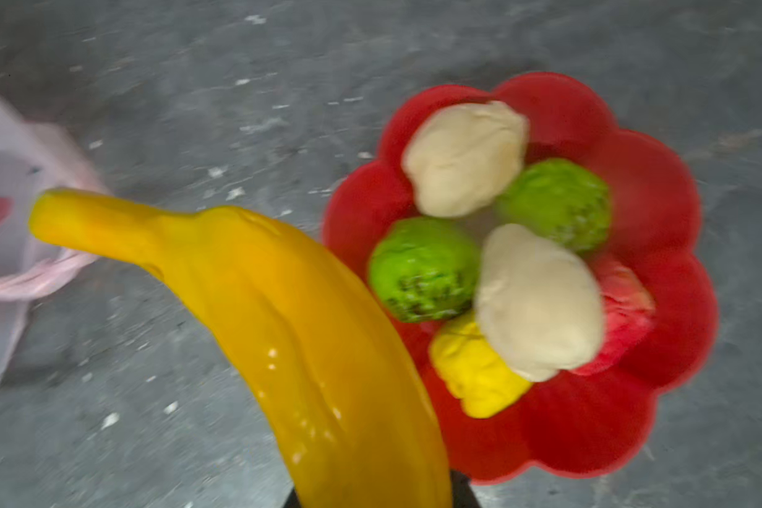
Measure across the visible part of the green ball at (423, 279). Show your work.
Real size ≈ 6.4 cm
Edges: (423, 216), (423, 320)
Size in the image = 320 − 216 = 104 px
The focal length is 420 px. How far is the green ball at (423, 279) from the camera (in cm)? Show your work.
Distance from the camera = focal length × real size / size in the image = 420 × 6.4 / 104 = 25.8 cm
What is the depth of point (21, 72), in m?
0.372
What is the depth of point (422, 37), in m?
0.347
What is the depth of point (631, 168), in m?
0.283
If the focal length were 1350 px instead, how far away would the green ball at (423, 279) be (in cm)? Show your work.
Distance from the camera = focal length × real size / size in the image = 1350 × 6.4 / 104 = 83.1 cm
